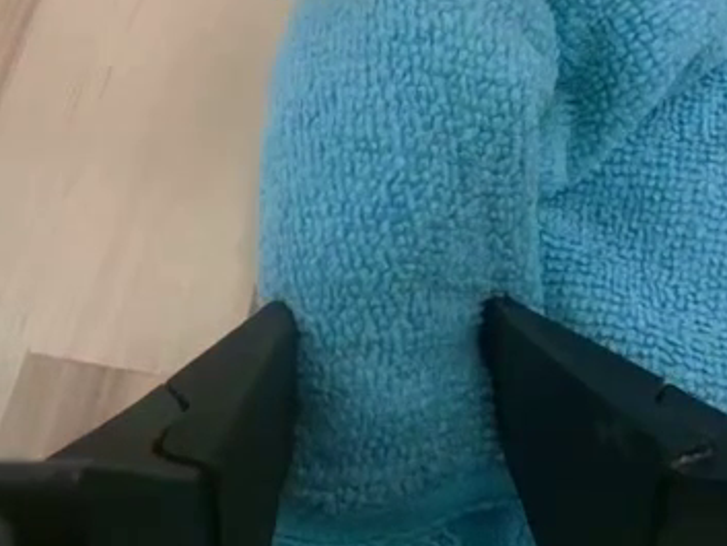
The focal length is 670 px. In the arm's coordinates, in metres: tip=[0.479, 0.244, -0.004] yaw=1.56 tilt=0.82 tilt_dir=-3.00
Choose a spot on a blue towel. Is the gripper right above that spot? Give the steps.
Blue towel: at (606, 124)
Spot straight below the gripper: (393, 320)
Gap right in the picture ≈ 0.040 m
Gap up in the picture ≈ 0.034 m
Picture right, in the arm's axes = (cos(yaw), sin(yaw)) = (cos(1.56), sin(1.56)) = (0.011, 1.000)
Picture up, in the arm's axes = (-sin(yaw), cos(yaw)) = (-1.000, 0.011)
Move = gap right × picture right + gap up × picture up = 0.040 × (0.011, 1.000) + 0.034 × (-1.000, 0.011) = (-0.034, 0.040) m
New position = tip + move = (0.479, 0.244) + (-0.034, 0.040) = (0.445, 0.284) m
Length of the move = √((-0.034)² + 0.040²) = 0.052 m
Lined up (within 0.02 m)? 0.052 ≥ 0.02, so no
